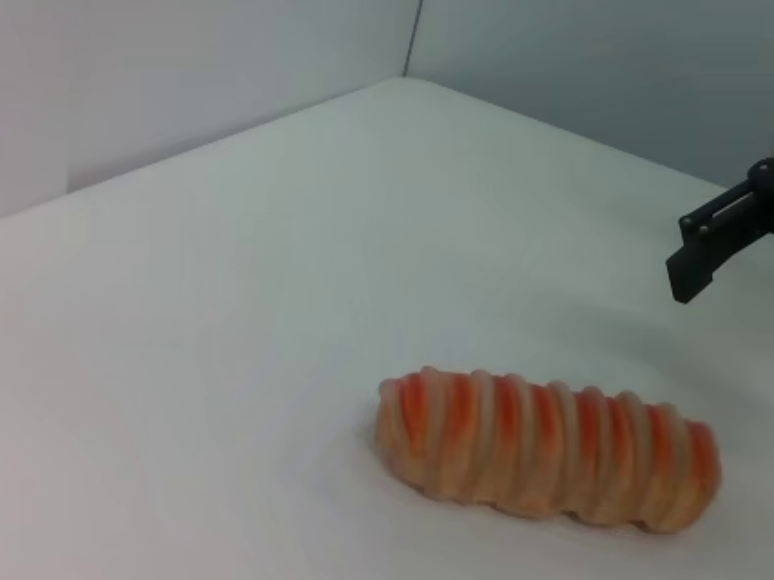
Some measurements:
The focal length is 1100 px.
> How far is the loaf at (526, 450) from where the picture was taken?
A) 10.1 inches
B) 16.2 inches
B)
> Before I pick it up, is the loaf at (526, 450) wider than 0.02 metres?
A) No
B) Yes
B)
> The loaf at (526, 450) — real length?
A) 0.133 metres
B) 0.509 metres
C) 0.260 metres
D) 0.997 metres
A)
